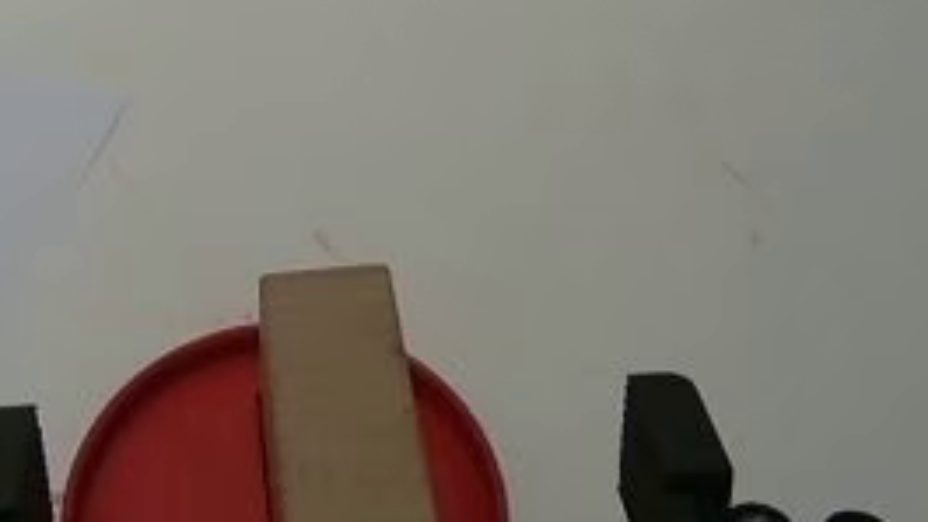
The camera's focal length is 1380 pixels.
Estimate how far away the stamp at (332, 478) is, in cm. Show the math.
True size ≈ 2.0 cm
Edges: (269, 485), (426, 469)
Size in the image = √((426 − 269)² + (485 − 469)²) = 158 px
Distance from the camera = focal length × true size / size in the image = 1380 × 2.0 / 158 = 17.5 cm
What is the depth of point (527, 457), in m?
0.228
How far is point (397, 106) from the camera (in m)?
0.281
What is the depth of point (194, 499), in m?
0.211
